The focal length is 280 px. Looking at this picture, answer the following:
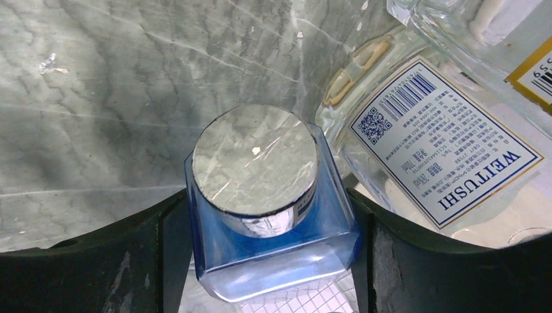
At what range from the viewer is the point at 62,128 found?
0.09 meters

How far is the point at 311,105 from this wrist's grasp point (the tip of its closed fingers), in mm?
57

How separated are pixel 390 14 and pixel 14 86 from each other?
5.92 inches

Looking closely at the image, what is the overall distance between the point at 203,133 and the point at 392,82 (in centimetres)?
9.8

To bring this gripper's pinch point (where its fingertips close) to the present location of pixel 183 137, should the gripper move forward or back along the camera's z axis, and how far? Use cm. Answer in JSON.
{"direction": "back", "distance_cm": 2.4}

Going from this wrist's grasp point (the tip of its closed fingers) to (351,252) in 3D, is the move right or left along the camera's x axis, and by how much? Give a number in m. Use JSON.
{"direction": "right", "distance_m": 0.032}

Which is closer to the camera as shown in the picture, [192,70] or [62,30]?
[62,30]

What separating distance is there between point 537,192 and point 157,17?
0.15 meters

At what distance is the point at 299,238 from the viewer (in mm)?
95

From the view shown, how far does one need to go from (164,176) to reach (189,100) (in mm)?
48

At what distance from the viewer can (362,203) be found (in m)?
0.11

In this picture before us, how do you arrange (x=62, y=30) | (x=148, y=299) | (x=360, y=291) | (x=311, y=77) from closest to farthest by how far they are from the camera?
(x=62, y=30)
(x=148, y=299)
(x=360, y=291)
(x=311, y=77)

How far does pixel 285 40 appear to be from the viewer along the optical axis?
0.378 feet

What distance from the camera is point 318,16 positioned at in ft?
0.38

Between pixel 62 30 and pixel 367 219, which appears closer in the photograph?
pixel 62 30

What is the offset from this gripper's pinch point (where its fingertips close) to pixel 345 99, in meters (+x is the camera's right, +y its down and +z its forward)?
(0.040, -0.048, 0.002)

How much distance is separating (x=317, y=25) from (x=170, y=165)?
92mm

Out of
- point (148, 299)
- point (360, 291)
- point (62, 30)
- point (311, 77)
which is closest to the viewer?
point (62, 30)

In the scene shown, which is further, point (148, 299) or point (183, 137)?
point (183, 137)

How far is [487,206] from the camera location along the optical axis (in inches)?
4.35

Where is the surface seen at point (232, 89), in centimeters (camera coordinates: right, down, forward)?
(-2.1, -2.8, 11.9)

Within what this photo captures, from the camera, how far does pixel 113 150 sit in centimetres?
10.7

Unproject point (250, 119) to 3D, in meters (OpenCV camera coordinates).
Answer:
(-0.009, -0.010, 0.080)

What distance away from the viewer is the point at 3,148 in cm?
8.3

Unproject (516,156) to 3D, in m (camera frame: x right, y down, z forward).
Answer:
(0.090, 0.001, 0.107)

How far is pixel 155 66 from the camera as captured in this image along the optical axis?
3.57 inches

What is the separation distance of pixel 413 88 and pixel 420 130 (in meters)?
0.02
